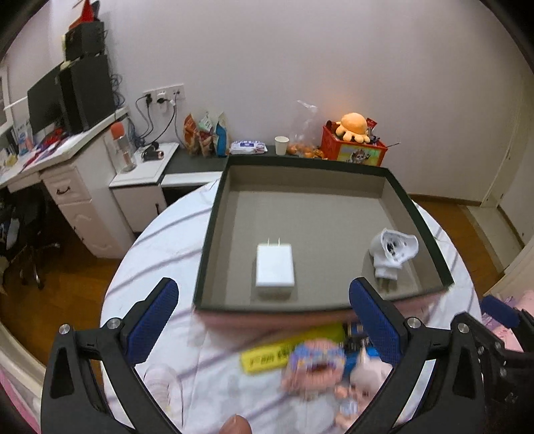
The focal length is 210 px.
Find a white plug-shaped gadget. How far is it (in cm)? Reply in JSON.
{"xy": [392, 247], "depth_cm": 21.8}
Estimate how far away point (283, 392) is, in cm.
14.1
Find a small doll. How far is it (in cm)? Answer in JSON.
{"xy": [369, 374], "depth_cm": 11.5}
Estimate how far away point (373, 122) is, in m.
0.996
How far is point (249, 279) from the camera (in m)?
0.227
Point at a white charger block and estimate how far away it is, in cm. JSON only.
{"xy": [275, 274], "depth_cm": 20.7}
